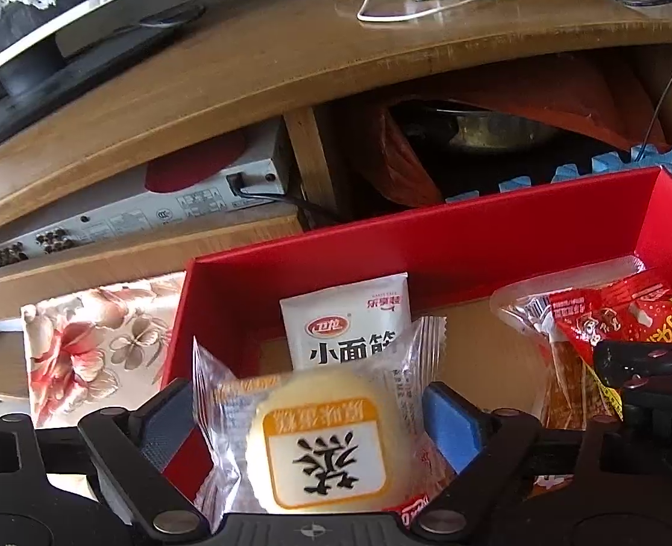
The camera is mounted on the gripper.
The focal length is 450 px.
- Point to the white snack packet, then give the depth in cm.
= <350, 320>, 23.8 centimeters
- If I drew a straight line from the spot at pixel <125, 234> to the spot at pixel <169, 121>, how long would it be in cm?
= 11.5
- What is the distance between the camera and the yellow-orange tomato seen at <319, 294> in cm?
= can't see any yellow-orange tomato
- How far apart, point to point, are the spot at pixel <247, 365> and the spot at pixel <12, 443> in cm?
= 18.9
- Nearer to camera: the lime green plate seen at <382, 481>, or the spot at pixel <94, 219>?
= lime green plate not visible
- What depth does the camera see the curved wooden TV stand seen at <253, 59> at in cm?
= 28.6
